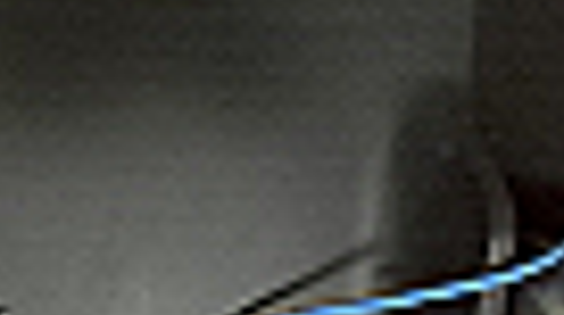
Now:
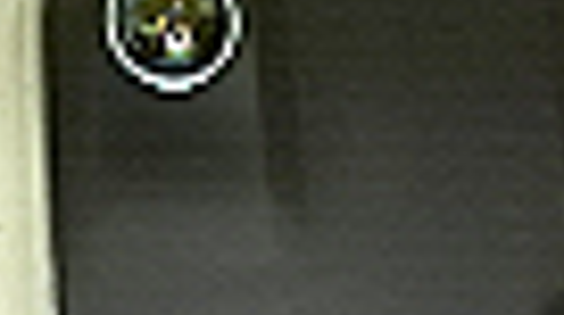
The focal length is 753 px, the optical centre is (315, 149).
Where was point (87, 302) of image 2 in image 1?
out of view
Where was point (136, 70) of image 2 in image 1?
out of view
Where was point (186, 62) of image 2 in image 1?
out of view
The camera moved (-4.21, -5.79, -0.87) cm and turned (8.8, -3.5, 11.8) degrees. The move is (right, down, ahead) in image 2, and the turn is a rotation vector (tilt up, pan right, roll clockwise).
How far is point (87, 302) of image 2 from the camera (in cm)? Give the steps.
Match in image 1: out of view, so can't triangulate
Estimated depth: about 29.2 cm
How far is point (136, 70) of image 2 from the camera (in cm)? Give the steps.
Match in image 1: out of view, so can't triangulate
Estimated depth: about 30.4 cm
